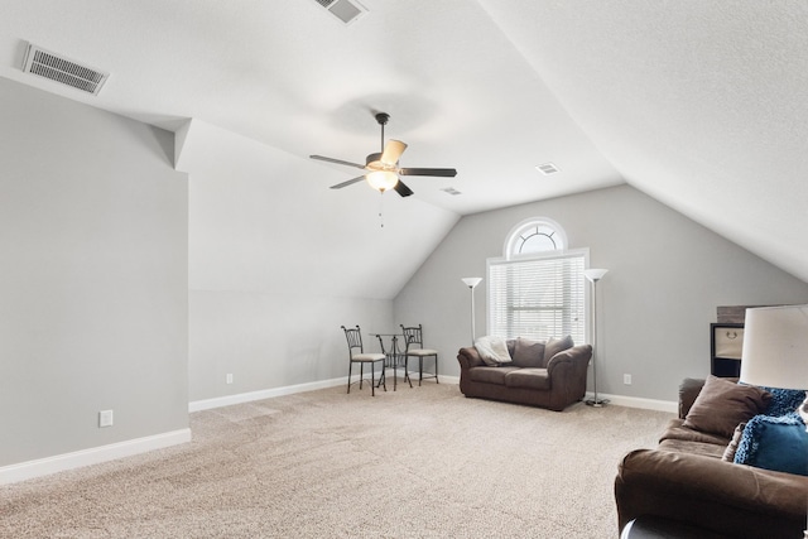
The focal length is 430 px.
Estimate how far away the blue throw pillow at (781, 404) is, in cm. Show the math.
Edge pixels: (765, 390), (806, 390)
Real size ≈ 24.7 cm
Apparent size = 806 - 765 = 41 px
Depth = focal length × real size / apparent size = 430 × 24.7 / 41 = 259.0 cm
